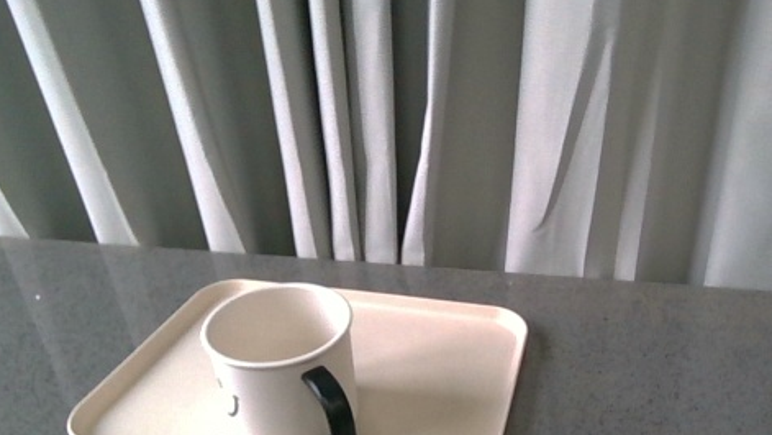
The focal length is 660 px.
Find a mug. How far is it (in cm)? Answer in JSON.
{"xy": [277, 340], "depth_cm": 45.8}
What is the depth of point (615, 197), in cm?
57.6
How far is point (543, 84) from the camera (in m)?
0.516
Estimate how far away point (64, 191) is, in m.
0.721
